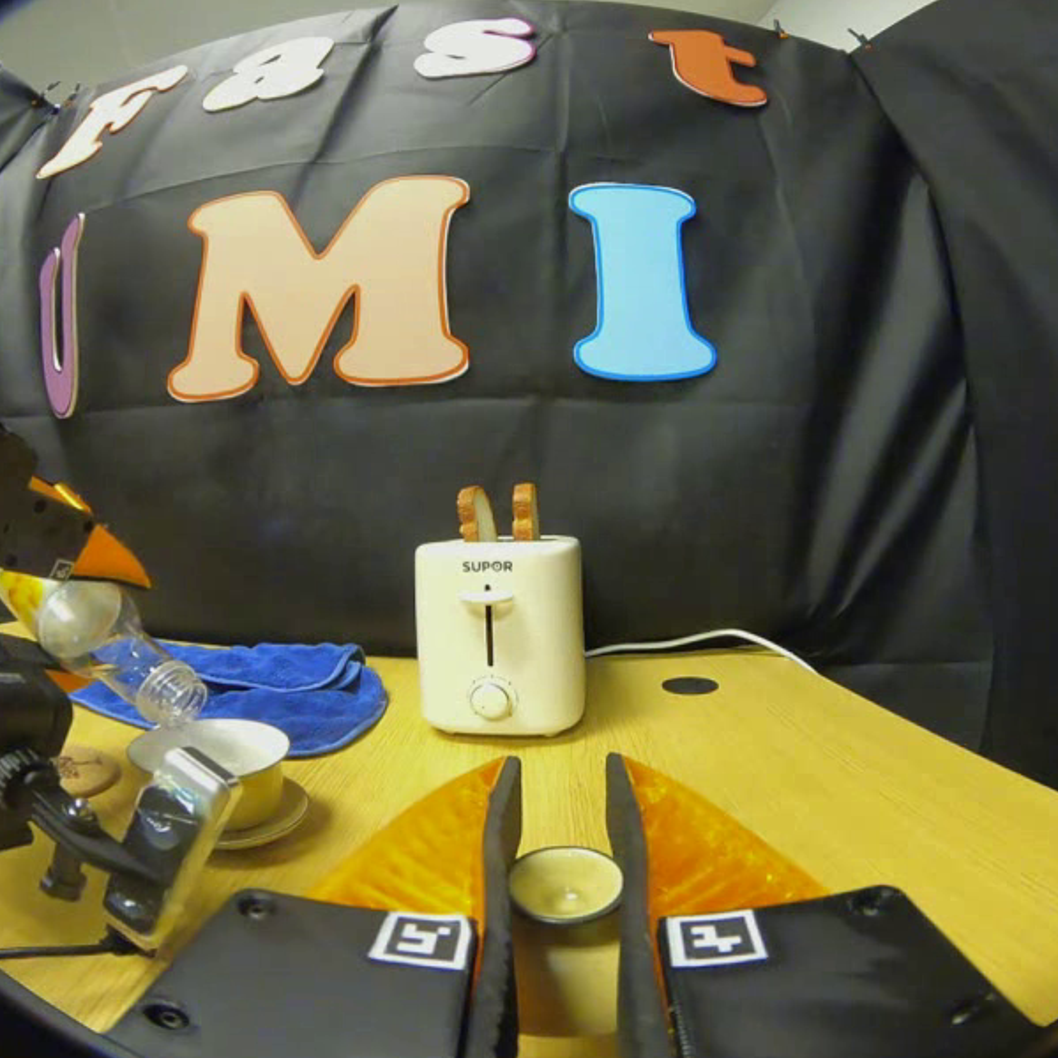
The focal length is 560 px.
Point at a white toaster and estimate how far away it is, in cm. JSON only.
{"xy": [493, 587], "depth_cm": 42.0}
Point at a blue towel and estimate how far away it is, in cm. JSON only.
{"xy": [306, 687], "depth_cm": 47.2}
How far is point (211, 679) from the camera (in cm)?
44.0
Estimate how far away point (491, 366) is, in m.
0.644
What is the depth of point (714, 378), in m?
0.655
